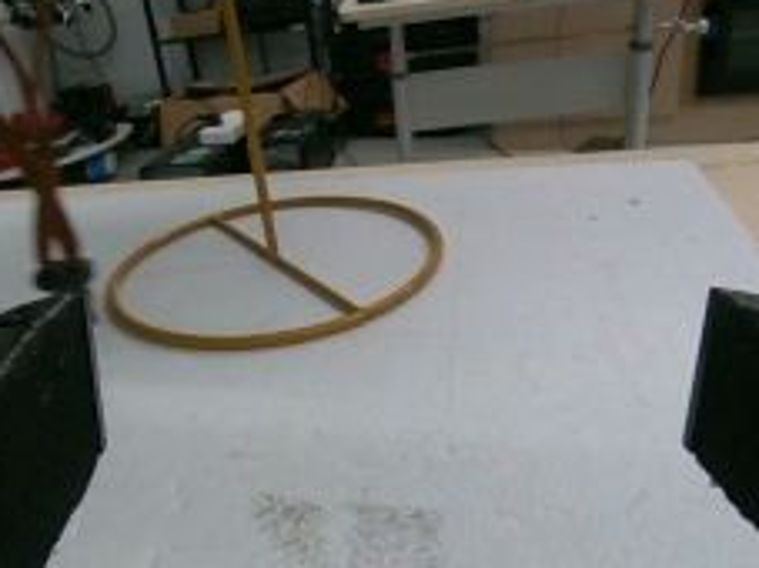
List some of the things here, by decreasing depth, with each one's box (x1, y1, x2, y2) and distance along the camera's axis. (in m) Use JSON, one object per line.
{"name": "cardboard box", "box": [171, 10, 224, 40], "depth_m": 3.185}
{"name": "cardboard box", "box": [160, 70, 348, 147], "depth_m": 2.619}

